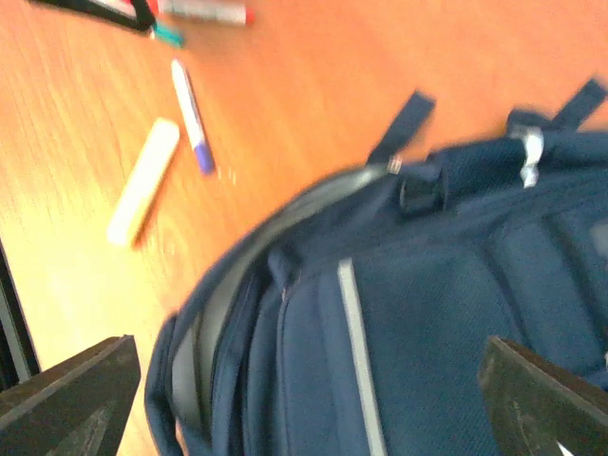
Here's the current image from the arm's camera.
**To point the jaws dead-on at the navy strap seen at [419, 106], how much should they move horizontally and vertically in the gripper frame in m?**
right by 0.109 metres and up by 0.019 metres

**Is the navy strap seen at [419, 106] still farther away than 0.7 metres along the line the tool tip is pointing?**
nope

